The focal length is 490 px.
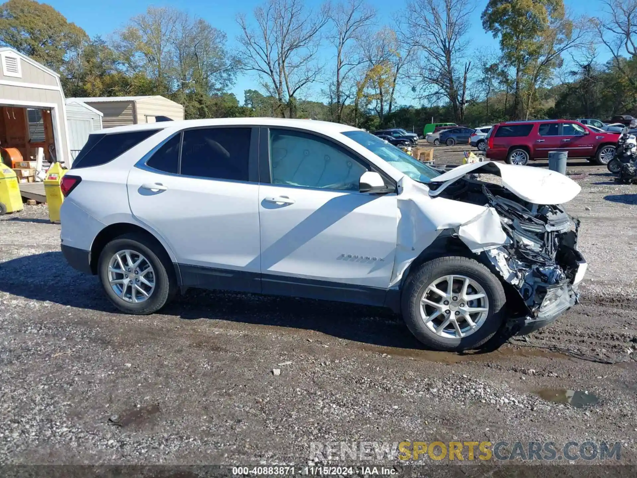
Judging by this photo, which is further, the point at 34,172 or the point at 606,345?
the point at 34,172

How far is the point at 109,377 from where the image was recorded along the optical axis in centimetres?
364

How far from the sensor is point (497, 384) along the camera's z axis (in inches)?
138

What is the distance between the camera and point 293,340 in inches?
168

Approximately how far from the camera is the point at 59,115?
1914 centimetres

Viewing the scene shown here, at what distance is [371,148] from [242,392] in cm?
230

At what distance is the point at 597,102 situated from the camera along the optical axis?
154 feet

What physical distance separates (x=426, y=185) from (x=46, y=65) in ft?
184

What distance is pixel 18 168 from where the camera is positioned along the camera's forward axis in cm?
1795

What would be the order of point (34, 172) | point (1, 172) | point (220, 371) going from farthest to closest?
1. point (34, 172)
2. point (1, 172)
3. point (220, 371)

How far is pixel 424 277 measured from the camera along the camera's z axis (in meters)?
3.83

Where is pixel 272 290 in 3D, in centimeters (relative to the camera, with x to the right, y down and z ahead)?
(-41, 46, 437)

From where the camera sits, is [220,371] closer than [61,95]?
Yes

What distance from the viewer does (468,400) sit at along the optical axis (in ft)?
10.8

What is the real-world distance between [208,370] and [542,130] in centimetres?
1927

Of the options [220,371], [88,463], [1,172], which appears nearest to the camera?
[88,463]

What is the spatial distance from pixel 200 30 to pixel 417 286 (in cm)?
5316

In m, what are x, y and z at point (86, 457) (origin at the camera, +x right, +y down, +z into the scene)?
(-1.31, 1.23, 2.77)

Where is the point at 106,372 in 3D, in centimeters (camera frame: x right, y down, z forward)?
(-161, 101, 371)

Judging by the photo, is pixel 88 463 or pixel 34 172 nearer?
pixel 88 463

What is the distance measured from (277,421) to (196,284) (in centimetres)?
191

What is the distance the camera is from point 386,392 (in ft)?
11.2

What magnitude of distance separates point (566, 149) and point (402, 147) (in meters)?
8.21
